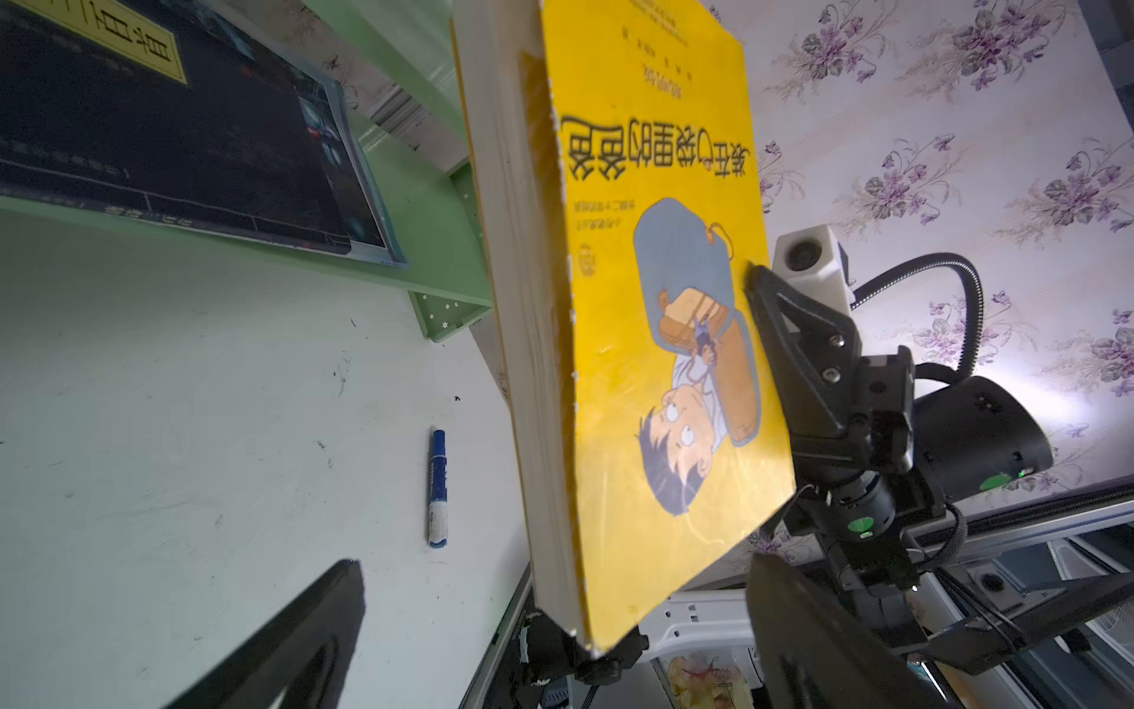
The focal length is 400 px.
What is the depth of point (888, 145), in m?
0.588
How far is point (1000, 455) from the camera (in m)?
0.221
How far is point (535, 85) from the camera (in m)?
0.106
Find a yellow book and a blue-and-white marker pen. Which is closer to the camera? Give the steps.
Yellow book: pixel (604, 90), depth ≈ 12.4 cm
Blue-and-white marker pen: pixel (439, 496), depth ≈ 45.5 cm
Comparison: 12.4 < 45.5
Closer to the camera: yellow book
